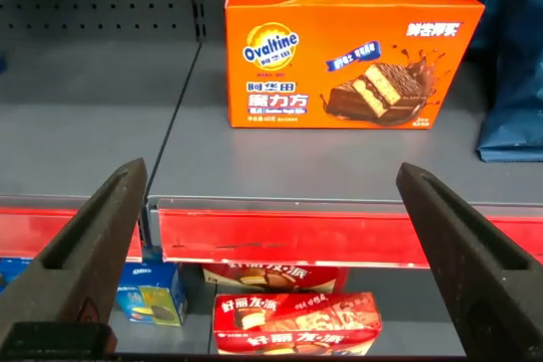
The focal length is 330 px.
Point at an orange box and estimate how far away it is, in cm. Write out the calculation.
Pixel: (348, 65)
Edges: (227, 64), (459, 64)
Size in the image = 459 - 227 = 232 px
Physical size ≈ 17.7 cm
Distance from the camera = focal length × physical size / size in the image = 330 × 17.7 / 232 = 25.2 cm
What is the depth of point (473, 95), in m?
0.327
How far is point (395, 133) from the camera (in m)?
0.286
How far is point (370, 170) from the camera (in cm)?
25.3
